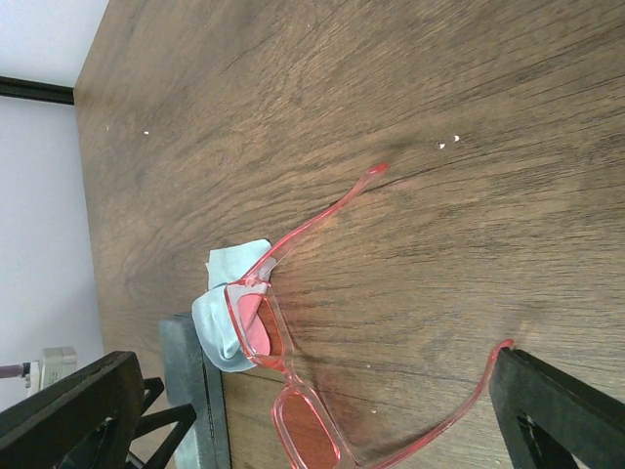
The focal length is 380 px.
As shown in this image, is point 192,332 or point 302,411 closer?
point 302,411

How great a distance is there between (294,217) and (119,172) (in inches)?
16.98

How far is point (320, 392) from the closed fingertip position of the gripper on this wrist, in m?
0.186

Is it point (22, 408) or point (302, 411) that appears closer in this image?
point (22, 408)

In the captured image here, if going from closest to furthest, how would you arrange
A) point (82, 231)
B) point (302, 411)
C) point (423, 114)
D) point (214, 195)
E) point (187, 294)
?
point (423, 114) < point (302, 411) < point (214, 195) < point (187, 294) < point (82, 231)

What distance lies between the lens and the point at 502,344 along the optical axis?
6.61 inches

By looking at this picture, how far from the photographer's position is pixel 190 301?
0.416 metres

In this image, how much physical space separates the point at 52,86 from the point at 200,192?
66.3 cm

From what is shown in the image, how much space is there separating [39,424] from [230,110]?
29.8cm

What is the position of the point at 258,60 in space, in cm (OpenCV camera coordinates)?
(-4.0, -13.4, 29.0)

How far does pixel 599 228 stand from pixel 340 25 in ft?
0.570

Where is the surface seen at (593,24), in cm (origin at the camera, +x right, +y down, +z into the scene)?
(10.1, -7.5, 13.5)

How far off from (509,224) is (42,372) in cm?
33.8

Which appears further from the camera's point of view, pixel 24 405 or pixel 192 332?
pixel 192 332

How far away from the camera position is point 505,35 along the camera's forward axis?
0.157 metres

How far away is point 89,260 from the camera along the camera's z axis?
0.812 meters

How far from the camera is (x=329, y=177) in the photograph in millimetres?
242

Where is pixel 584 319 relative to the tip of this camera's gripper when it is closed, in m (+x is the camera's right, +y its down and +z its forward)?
(0.103, -0.002, 0.049)

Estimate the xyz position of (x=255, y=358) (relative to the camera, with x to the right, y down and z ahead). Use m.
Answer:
(-0.037, 0.083, 0.254)

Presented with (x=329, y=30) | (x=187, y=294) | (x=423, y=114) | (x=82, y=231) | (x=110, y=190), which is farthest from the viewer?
(x=82, y=231)

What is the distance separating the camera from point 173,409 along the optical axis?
32.5cm

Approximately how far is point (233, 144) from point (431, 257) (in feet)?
0.670

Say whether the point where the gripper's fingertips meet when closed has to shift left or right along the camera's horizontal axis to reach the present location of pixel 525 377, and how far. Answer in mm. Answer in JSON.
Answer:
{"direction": "right", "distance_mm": 45}

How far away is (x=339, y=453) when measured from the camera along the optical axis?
253mm

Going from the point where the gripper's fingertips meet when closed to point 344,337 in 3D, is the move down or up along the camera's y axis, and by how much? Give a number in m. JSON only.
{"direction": "down", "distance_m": 0.031}

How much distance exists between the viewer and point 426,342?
19.8 centimetres

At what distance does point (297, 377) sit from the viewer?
26.6 centimetres
